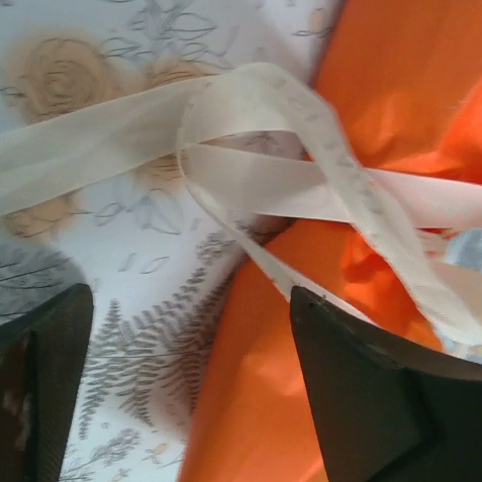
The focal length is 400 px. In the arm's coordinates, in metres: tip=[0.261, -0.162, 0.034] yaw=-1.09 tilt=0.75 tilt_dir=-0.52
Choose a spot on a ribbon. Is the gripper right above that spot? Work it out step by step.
Ribbon: at (251, 181)
Where the gripper would land: (153, 265)
Error right in the image ≈ 0.043 m
Error up in the image ≈ 0.031 m
Image right, in the arm's axes = (cos(yaw), sin(yaw)) = (cos(-1.09), sin(-1.09)) = (0.462, -0.887)
Image up, in the arm's axes = (-sin(yaw), cos(yaw)) = (0.887, 0.462)
Move = error right × image right + error up × image up = 0.043 × (0.462, -0.887) + 0.031 × (0.887, 0.462) = (0.047, -0.024) m
New position = tip + move = (0.261, -0.162) + (0.047, -0.024) = (0.308, -0.186) m
Distance to move = √(0.047² + (-0.024)²) = 0.053 m
Lined up (within 0.02 m)? 0.053 ≥ 0.02, so no
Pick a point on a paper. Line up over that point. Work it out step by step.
Paper: at (454, 203)
Where the gripper would land: (153, 265)
Error right in the image ≈ 0.097 m
Error up in the image ≈ 0.026 m
Image right, in the arm's axes = (cos(yaw), sin(yaw)) = (cos(-1.09), sin(-1.09)) = (0.462, -0.887)
Image up, in the arm's axes = (-sin(yaw), cos(yaw)) = (0.887, 0.462)
Move = error right × image right + error up × image up = 0.097 × (0.462, -0.887) + 0.026 × (0.887, 0.462) = (0.068, -0.074) m
New position = tip + move = (0.261, -0.162) + (0.068, -0.074) = (0.329, -0.236) m
Distance to move = √(0.068² + (-0.074)²) = 0.100 m
Lined up before moving (within 0.02 m)? 0.100 ≥ 0.02, so no
